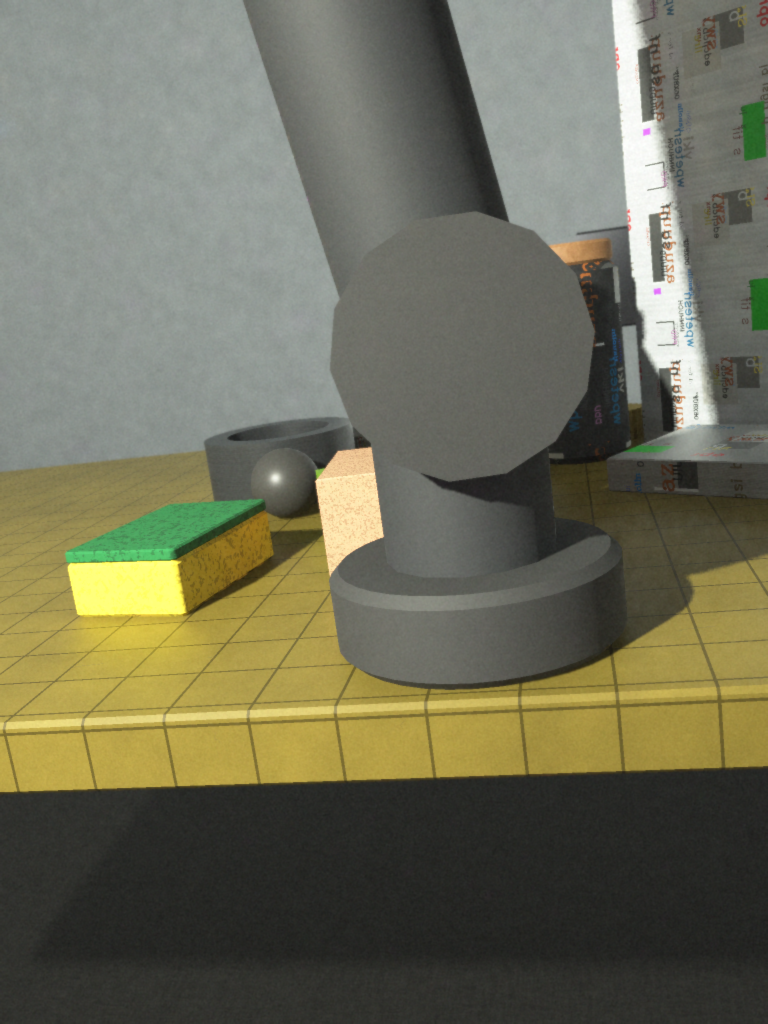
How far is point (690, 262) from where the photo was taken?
67.2cm

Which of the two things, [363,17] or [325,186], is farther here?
[325,186]

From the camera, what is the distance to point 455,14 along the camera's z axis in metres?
3.13

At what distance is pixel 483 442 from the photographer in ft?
1.08

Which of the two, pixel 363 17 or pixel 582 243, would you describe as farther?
pixel 582 243

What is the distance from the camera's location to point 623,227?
201.2cm

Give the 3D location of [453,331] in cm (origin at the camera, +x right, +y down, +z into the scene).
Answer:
(2.3, -5.9, 32.2)

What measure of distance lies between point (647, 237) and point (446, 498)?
0.42m

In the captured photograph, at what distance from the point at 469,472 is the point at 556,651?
70mm

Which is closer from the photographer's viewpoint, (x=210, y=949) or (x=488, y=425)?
(x=488, y=425)

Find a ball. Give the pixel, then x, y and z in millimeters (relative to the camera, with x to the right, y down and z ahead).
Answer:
(285,482), at (-63, -19, 627)

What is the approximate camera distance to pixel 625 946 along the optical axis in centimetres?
116.1

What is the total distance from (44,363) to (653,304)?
3.49m

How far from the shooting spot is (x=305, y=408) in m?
3.59

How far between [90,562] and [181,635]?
0.233 feet

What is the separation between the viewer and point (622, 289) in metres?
2.04

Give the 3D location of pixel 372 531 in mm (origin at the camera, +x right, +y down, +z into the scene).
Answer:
(-5, 9, 462)

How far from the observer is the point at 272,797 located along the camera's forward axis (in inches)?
63.86
